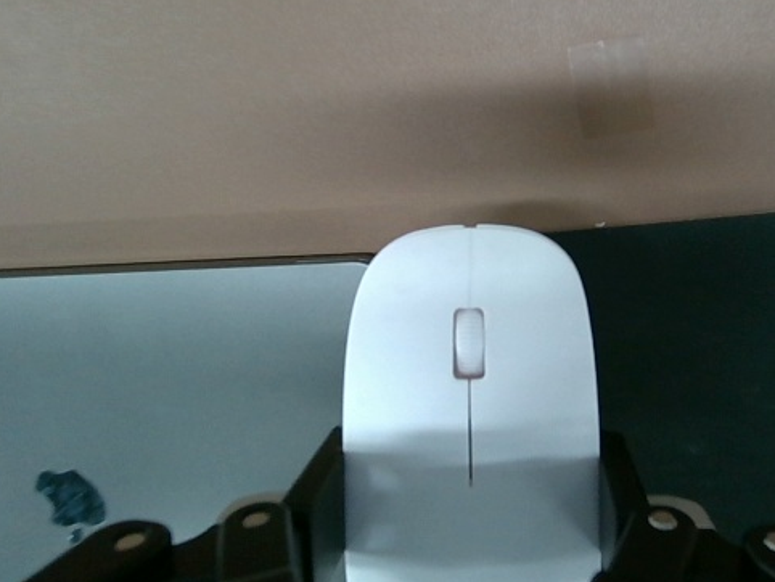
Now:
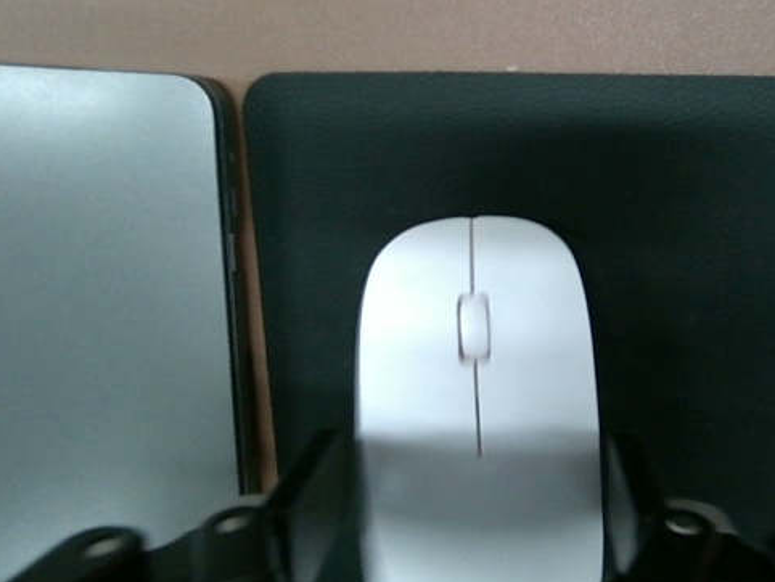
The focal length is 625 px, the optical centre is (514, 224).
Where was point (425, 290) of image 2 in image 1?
moved
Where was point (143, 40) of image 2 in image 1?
[317, 227]
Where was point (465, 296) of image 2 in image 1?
moved
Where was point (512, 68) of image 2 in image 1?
[598, 222]
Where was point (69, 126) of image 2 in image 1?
[276, 298]
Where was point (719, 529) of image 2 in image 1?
on the gripper
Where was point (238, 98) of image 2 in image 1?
hidden
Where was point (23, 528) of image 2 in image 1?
hidden
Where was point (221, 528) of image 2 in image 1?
on the gripper
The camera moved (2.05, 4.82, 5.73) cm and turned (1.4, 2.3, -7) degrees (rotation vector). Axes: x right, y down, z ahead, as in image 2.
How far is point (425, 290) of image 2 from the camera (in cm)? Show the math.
In image 1: it moved, so can't triangulate
Depth by eye ≈ 14.6 cm
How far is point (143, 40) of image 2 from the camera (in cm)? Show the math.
In image 1: (317, 227)
Lens distortion: small
Without the rotation = (317, 227) rotated by (-1.4, -2.3, 7) degrees = (289, 216)
Parallax in y = 216 − 40 = 176 px
Pixels from centre = 216 − 224 = -8 px
Depth = (focal length × move down − pixels from centre × move ahead) / parallax = (625 × 4.82 − (-8) × 5.73) / 176 = (3012.5 − (-45.84)) / 176 = 3058.34 / 176 = 17.4 cm
